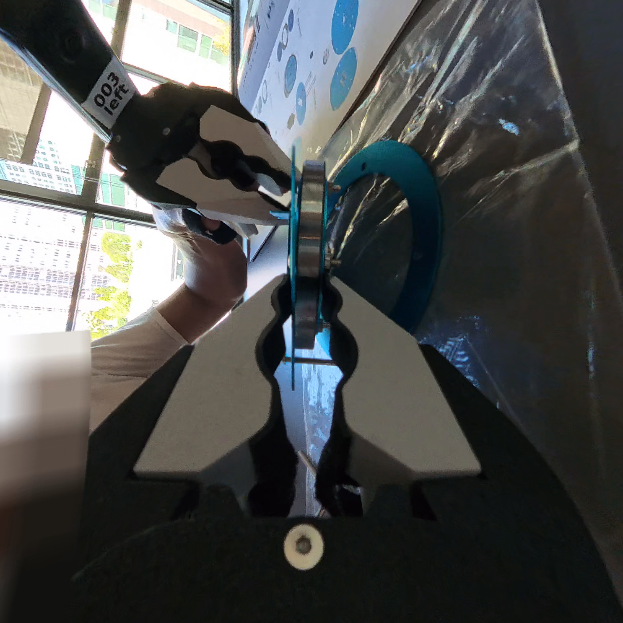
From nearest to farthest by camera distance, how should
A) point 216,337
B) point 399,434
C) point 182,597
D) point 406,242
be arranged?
1. point 182,597
2. point 399,434
3. point 216,337
4. point 406,242

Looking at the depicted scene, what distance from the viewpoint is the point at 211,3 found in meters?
2.980

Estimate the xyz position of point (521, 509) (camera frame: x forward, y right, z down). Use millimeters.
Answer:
(58, 36, 34)

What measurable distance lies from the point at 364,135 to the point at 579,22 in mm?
109

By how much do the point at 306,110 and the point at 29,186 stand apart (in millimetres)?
2139

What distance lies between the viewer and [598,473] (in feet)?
0.273

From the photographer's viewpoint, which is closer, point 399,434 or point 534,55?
point 399,434

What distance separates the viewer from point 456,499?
0.059m

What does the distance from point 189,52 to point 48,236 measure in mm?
1955

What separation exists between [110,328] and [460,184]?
217.8 cm

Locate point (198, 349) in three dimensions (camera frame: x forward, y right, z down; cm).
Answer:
(9.3, -3.2, 1.0)

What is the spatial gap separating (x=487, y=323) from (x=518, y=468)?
6.0 cm

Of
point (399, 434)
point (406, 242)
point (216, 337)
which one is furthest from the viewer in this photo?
point (406, 242)

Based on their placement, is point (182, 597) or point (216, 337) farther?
point (216, 337)

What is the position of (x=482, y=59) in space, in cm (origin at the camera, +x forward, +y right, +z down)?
(12.6, 6.3, -9.3)

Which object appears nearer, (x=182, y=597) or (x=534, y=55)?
(x=182, y=597)

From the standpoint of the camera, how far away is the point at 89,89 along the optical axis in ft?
0.711

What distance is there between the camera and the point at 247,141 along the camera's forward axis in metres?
0.215

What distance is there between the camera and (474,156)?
125 millimetres

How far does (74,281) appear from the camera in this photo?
1.828 metres

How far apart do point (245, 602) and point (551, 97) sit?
14.3cm

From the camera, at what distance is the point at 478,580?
0.151 feet

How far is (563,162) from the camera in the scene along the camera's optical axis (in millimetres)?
98
